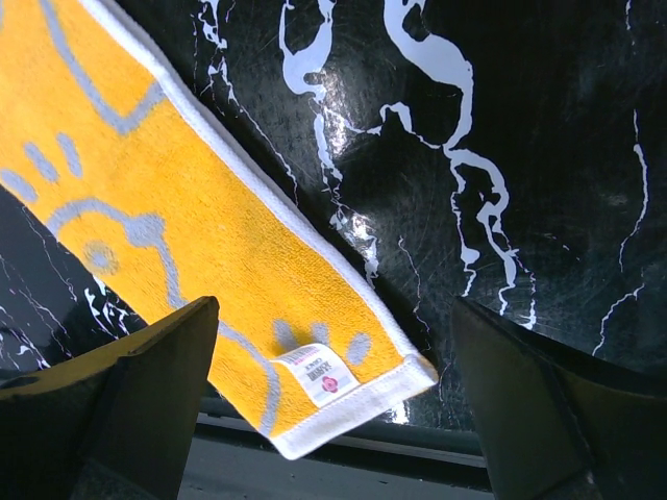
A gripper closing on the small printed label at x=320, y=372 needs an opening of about 3.2 centimetres.
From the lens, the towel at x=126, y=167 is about 18.0 centimetres away.
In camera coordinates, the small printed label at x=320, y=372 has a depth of 20.4 centimetres.
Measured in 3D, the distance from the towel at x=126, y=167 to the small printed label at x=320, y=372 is 13.2 centimetres.
